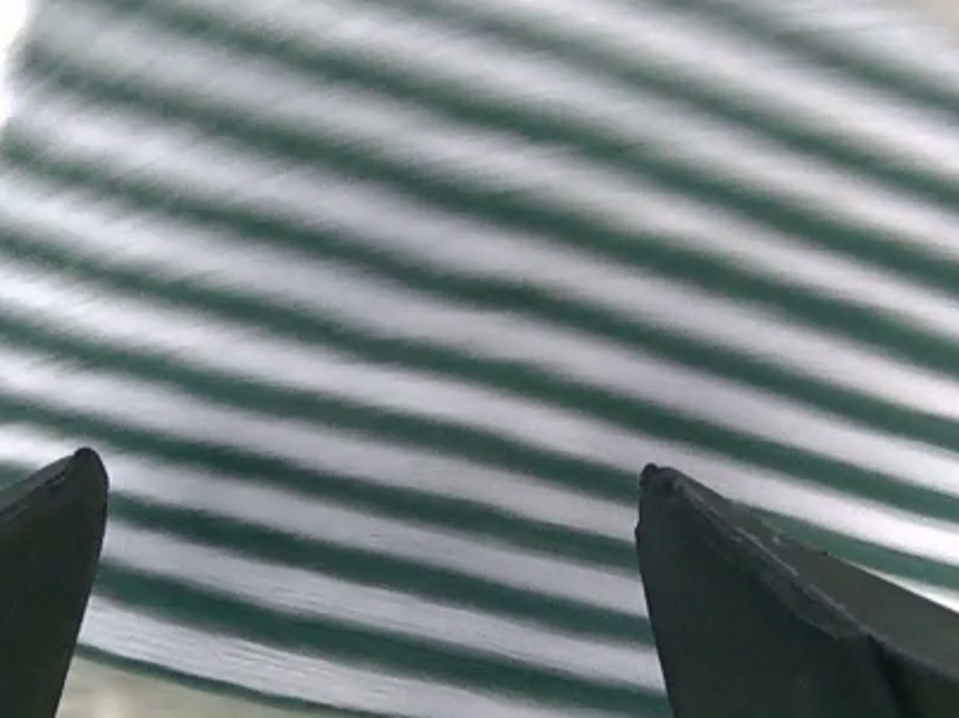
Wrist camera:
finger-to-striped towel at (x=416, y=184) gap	3.1 inches
